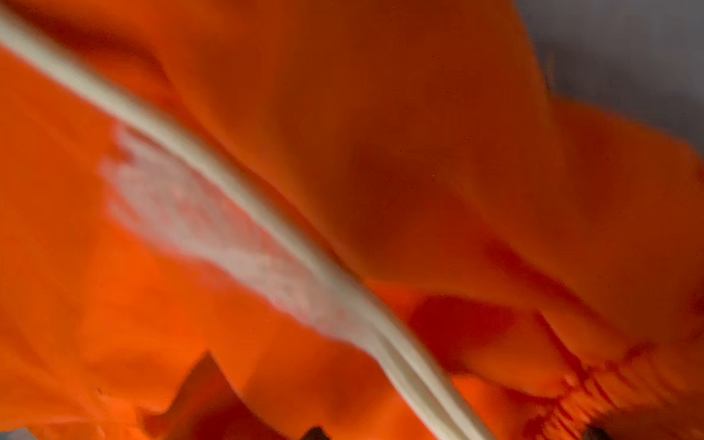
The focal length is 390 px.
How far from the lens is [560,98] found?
60mm

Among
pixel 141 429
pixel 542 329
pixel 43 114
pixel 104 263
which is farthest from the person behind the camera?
pixel 141 429

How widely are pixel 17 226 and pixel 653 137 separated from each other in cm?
19.7

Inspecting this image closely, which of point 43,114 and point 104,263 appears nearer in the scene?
point 43,114

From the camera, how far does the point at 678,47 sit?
0.049 metres

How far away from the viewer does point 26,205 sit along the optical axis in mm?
158

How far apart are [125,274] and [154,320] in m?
0.020

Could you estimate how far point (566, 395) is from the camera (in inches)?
3.21

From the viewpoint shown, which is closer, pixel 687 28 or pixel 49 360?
pixel 687 28

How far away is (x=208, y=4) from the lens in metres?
0.080

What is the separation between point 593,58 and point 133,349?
18.9 centimetres

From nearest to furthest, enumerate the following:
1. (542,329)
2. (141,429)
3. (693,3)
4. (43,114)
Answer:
1. (693,3)
2. (542,329)
3. (43,114)
4. (141,429)

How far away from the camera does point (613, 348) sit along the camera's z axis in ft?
0.232

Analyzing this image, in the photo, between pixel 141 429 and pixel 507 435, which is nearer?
pixel 507 435

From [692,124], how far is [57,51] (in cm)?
12.8

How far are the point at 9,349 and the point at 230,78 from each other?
0.225 metres

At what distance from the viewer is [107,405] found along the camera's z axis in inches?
8.75

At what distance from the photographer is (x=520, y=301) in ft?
0.247

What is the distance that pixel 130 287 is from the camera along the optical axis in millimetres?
157

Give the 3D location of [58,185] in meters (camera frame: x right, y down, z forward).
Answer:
(-0.084, -0.010, 0.144)

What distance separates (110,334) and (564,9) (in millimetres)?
191

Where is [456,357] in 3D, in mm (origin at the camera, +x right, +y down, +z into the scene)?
(25, 30, 89)

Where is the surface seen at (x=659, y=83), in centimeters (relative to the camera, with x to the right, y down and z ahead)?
(4.8, -2.0, 5.2)
